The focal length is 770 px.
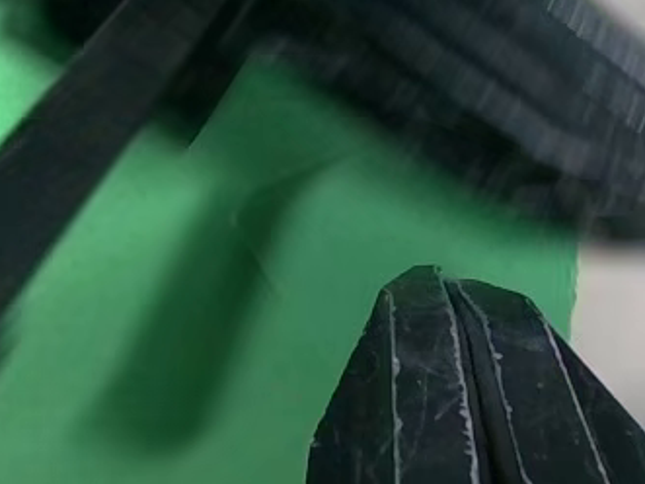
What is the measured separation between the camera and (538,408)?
6.7 cm

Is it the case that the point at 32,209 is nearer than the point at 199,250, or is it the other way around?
the point at 32,209

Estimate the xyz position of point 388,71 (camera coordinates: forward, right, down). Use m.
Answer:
(0.090, 0.008, -0.020)

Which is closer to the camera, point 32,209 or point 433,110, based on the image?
point 32,209

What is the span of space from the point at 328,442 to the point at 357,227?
4.6 cm

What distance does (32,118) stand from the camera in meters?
0.073

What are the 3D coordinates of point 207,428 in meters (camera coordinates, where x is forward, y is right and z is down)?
(0.099, -0.014, 0.023)

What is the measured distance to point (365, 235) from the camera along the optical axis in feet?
0.365

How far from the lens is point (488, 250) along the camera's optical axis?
0.112m

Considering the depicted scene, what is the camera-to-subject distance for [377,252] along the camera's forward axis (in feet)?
0.361

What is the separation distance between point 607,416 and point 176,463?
53 millimetres

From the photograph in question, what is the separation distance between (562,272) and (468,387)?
0.049m

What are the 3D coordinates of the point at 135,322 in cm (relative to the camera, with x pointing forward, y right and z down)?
(10.4, -2.4, 1.1)

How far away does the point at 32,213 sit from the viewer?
0.229 feet

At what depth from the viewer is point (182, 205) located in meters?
0.110

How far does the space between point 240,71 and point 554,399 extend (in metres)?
0.057

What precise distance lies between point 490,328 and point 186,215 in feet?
0.161

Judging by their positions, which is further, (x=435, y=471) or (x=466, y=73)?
(x=466, y=73)

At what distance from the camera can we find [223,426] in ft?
0.326

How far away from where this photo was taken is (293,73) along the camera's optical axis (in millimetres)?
96
